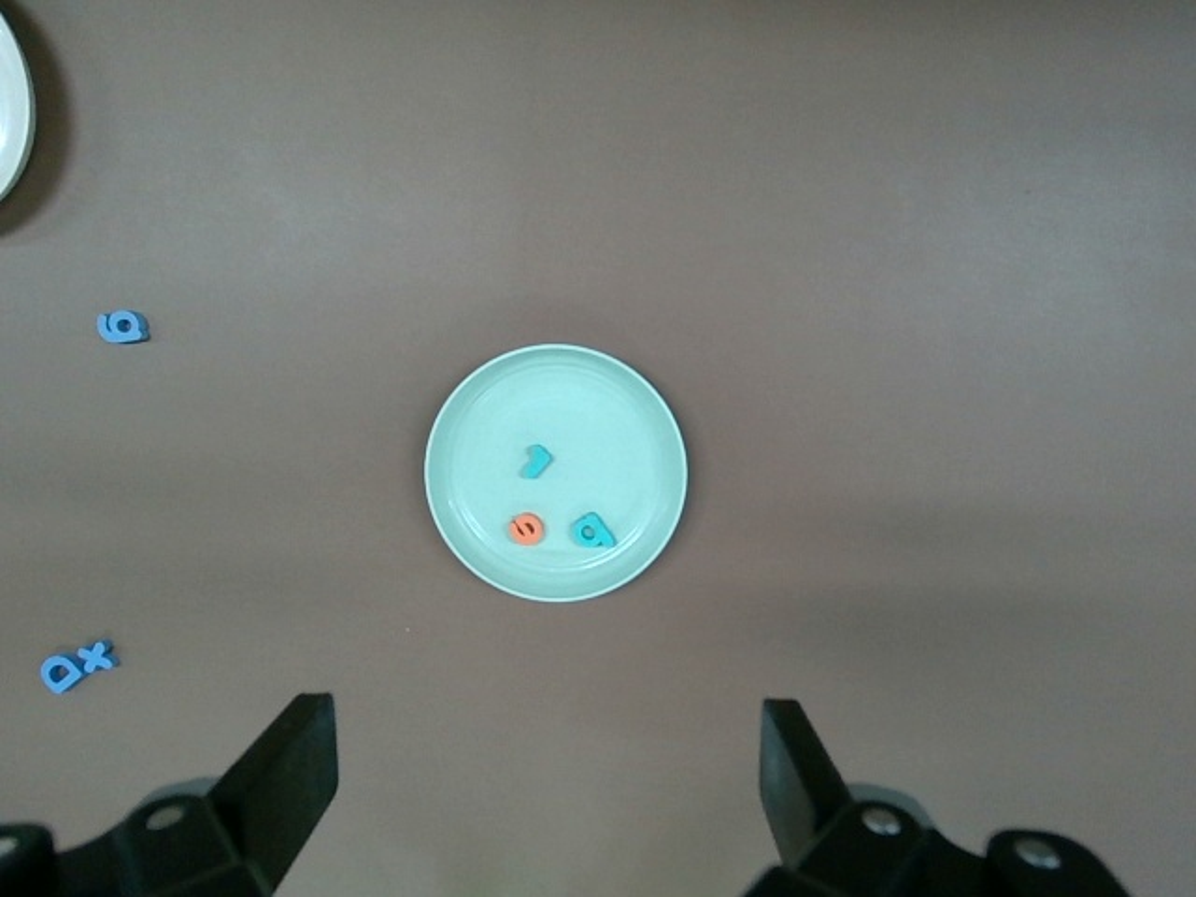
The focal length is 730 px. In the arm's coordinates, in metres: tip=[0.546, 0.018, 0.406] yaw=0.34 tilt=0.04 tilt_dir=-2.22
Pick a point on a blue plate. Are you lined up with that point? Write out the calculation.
Blue plate: pixel (557, 434)
Spot straight below the gripper: (601, 456)
Offset right in the picture ≈ -0.033 m
Offset up in the picture ≈ 0.017 m
Picture right, in the arm's axes = (cos(yaw), sin(yaw)) = (cos(0.34), sin(0.34)) = (0.943, 0.333)
Picture up, in the arm's axes = (-sin(yaw), cos(yaw)) = (-0.333, 0.943)
Move = offset right · picture right + offset up · picture up = -0.033 · (0.943, 0.333) + 0.017 · (-0.333, 0.943) = (-0.037, 0.005) m
Goal = tip + move = (0.546, 0.018) + (-0.037, 0.005) = (0.509, 0.023) m
Distance to move = √((-0.037)² + 0.005²) = 0.037 m
Lined up (within 0.02 m)? 0.037 ≥ 0.02, so no
